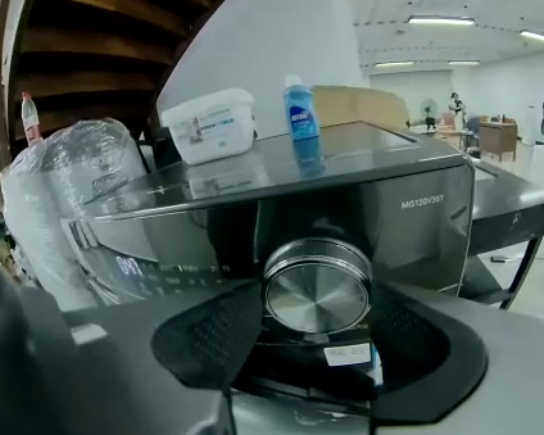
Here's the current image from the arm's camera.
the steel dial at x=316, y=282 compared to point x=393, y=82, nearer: The steel dial at x=316, y=282
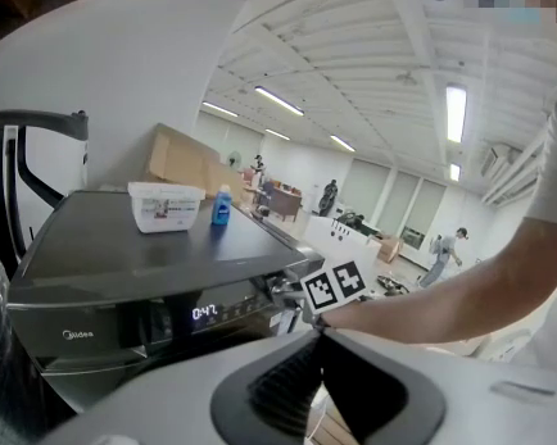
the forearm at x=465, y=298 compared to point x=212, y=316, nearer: The forearm at x=465, y=298
